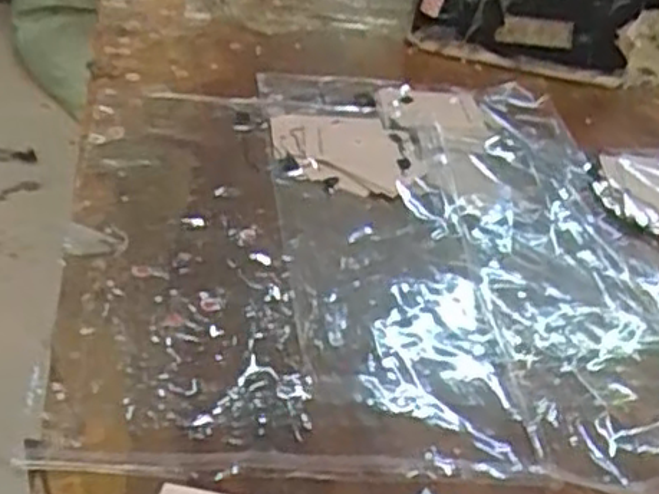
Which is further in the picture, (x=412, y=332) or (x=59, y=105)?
(x=59, y=105)

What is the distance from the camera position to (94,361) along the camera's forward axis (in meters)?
0.427

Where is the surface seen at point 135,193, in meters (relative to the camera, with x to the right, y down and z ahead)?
(-0.120, -0.033, 0.545)

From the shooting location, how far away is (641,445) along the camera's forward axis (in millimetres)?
439

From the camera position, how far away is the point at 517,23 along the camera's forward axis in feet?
2.573

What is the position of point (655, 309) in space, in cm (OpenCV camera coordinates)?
(19.7, 3.8, 53.4)

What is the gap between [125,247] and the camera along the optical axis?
50.0 cm

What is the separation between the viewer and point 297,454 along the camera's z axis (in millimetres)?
401

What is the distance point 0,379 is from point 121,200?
0.849 meters

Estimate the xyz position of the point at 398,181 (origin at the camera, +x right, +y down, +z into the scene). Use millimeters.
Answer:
(47, -45, 600)

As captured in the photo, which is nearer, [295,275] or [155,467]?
[155,467]

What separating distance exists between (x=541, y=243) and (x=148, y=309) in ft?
0.855

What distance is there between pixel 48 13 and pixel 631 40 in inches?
54.03

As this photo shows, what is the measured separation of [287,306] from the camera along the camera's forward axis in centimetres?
47.6

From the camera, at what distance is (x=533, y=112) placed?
70.1cm

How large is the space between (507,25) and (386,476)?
0.503 metres

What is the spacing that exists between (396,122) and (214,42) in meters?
0.182

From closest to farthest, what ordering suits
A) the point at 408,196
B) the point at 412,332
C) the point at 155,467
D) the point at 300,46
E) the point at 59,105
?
the point at 155,467 → the point at 412,332 → the point at 408,196 → the point at 300,46 → the point at 59,105

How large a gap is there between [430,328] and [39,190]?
1.284 meters

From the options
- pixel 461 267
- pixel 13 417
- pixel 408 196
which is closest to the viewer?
pixel 461 267

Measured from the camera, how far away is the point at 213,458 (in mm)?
394

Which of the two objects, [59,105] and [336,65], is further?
[59,105]

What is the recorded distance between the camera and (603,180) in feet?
2.080
